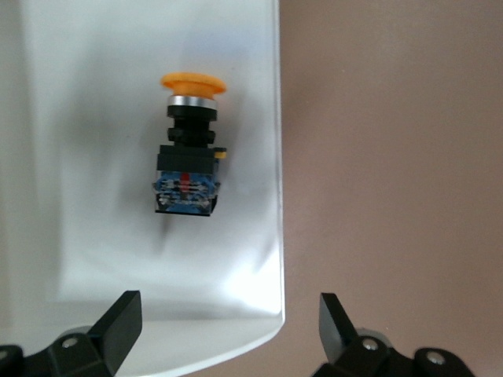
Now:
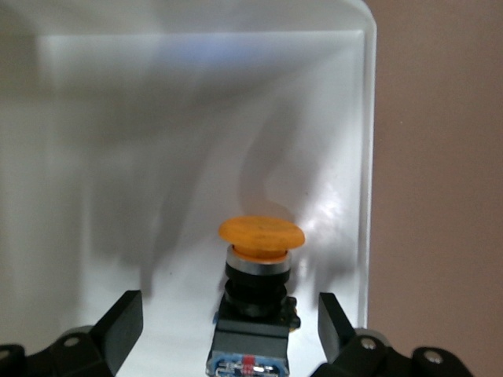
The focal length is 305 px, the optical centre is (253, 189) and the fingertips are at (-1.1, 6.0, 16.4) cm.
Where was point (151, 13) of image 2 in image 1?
out of view
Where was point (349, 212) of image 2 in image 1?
[265, 82]
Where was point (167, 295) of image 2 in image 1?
[126, 151]
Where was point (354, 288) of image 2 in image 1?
[271, 140]
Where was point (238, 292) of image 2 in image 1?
[176, 125]
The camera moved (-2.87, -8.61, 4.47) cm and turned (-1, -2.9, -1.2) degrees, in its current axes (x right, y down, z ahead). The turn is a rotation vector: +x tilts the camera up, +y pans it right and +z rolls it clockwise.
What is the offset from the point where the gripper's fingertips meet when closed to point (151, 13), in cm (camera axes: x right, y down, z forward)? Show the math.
Same point in image 1: out of view, so can't triangulate
Depth by eye ≈ 14.4 cm
Right of the camera = (x − centre x) × depth / focal length = (151 − 253) × 14.4 / 305 = -4.8 cm
Down from the camera = (y − centre y) × depth / focal length = (13 − 189) × 14.4 / 305 = -8.3 cm
From the fingertips = (right, down, depth) − fingertips = (-4.8, -8.3, 14.4) − (-1.1, 6.0, 16.4) = (-3.7, -14.3, -2.0) cm
Between the fingers? no
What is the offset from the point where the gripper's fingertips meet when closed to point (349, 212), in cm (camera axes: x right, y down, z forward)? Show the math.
Same point in image 1: (265, 82)
Lens distortion: small
Corrected for the turn = (265, 82) rotated by (1, 2.9, 1.2) degrees = (283, 76)
Parallax in y = 76 − 212 = -136 px
Pixels from centre = 76 − 189 = -113 px
Depth = (focal length × move down − pixels from centre × move ahead) / parallax = (305 × (-8.61) − (-113) × 4.47) / (-136) = (-2626.05 − (-505.11)) / (-136) = -2120.94 / (-136) = 15.6 cm
Right of the camera = (x − centre x) × depth / focal length = (349 − 253) × 15.6 / 305 = 4.9 cm
Down from the camera = (y − centre y) × depth / focal length = (212 − 189) × 15.6 / 305 = 1.2 cm
From the fingertips = (right, down, depth) − fingertips = (4.9, 1.2, 15.6) − (-1.1, 6.0, 16.4) = (6.0, -4.8, -0.8) cm
Between the fingers? no
